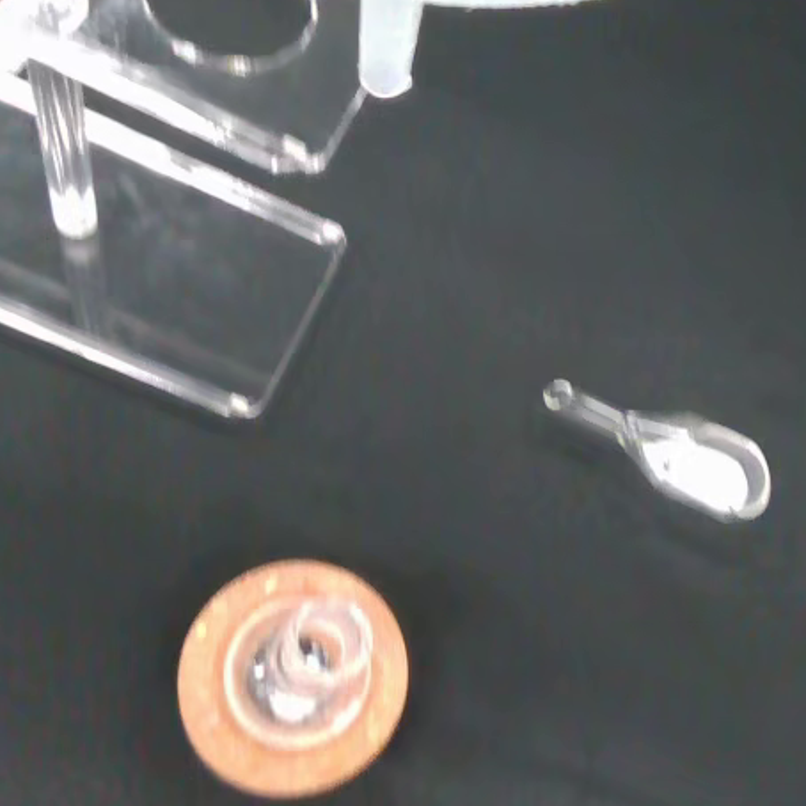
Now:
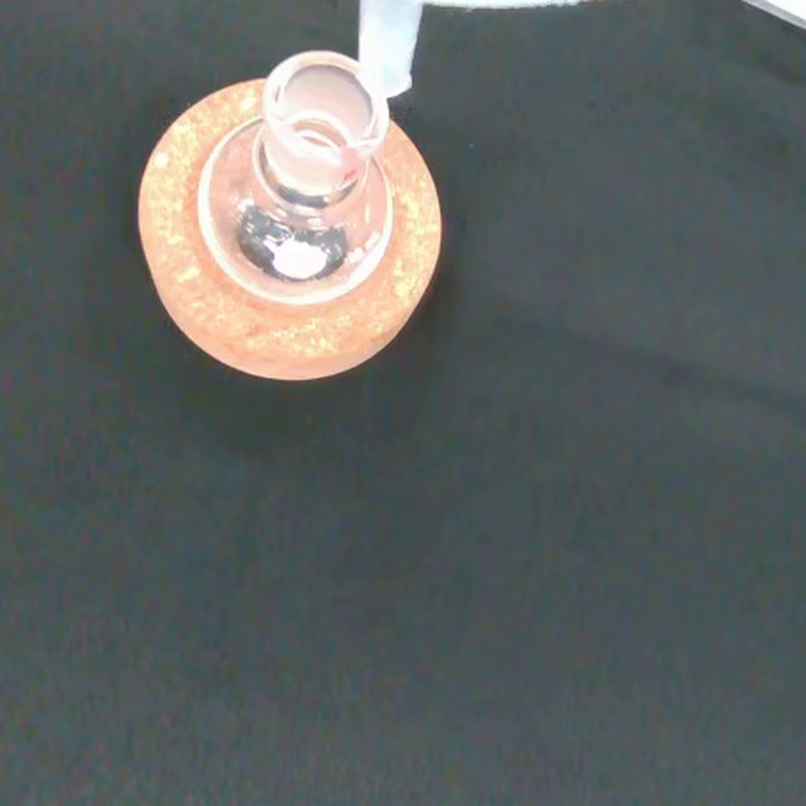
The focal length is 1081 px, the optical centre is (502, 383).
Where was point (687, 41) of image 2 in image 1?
[612, 518]
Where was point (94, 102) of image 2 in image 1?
[156, 563]
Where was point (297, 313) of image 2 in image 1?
[289, 753]
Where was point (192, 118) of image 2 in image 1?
[229, 594]
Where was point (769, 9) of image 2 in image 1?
[677, 497]
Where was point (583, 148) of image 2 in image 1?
[525, 603]
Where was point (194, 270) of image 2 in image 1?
[215, 718]
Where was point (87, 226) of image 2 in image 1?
[137, 663]
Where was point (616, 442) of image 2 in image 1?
out of view
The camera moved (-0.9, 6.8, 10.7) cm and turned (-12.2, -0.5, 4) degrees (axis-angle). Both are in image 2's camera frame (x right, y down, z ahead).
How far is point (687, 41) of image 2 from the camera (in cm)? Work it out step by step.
Match in image 1: (612, 518)
Lens distortion: small
With the camera's turn undone = (612, 518) rotated by (12.2, 0.5, -4) degrees = (622, 279)
Disparity in y = 279 - 41 = 238 px
Pixels from centre = 279 - 383 = -104 px
Depth = (focal length · move down - pixels from centre · move ahead) / disparity = (1081 · 6.8 - (-104) · 10.7) / 238 = (7350.8 - (-1112.8)) / 238 = 8463.6 / 238 = 35.6 cm
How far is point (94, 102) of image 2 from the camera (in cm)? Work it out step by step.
Match in image 1: (156, 563)
Lens distortion: small
With the camera's turn undone = (156, 563) rotated by (12.2, 0.5, -4) degrees = (177, 354)
Disparity in y = 354 - 102 = 252 px
Pixels from centre = 354 - 383 = -29 px
Depth = (focal length · move down - pixels from centre · move ahead) / disparity = (1081 · 6.8 - (-29) · 10.7) / 252 = (7350.8 - (-310.3)) / 252 = 7661.1 / 252 = 30.4 cm
